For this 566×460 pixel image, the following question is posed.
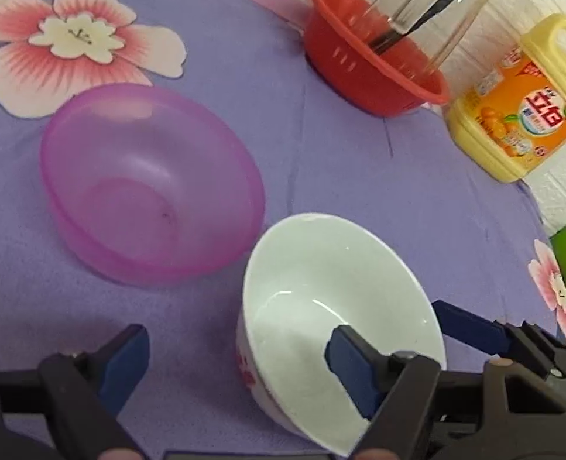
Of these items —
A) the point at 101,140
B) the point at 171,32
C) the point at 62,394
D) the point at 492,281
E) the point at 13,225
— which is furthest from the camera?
the point at 492,281

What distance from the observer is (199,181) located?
21.9cm

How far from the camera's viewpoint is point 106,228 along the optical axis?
0.193m

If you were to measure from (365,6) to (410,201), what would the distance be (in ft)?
0.825

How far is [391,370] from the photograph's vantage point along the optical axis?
0.356 ft

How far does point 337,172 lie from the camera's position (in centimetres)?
33.2

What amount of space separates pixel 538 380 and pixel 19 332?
0.571 feet

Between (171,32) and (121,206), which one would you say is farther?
(171,32)

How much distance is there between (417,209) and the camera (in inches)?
14.75

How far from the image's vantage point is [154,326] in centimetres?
18.3

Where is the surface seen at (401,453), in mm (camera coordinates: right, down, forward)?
(20, 36, 62)

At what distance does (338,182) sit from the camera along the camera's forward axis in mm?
324

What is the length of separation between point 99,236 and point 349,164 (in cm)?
21.9

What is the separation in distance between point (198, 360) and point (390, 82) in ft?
0.987

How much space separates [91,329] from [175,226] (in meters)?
0.072

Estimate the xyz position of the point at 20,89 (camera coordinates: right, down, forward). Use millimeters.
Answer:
(-145, -79, 203)

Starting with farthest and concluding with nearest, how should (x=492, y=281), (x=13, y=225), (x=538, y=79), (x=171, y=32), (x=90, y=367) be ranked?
(x=538, y=79)
(x=492, y=281)
(x=171, y=32)
(x=13, y=225)
(x=90, y=367)

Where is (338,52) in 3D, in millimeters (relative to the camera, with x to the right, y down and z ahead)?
(53, -163, 379)

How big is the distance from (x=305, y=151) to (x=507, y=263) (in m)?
0.273

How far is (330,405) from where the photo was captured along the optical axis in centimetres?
19.2

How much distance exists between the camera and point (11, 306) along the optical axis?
0.488 ft

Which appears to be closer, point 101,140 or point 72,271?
point 72,271

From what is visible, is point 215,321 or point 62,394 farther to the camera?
point 215,321
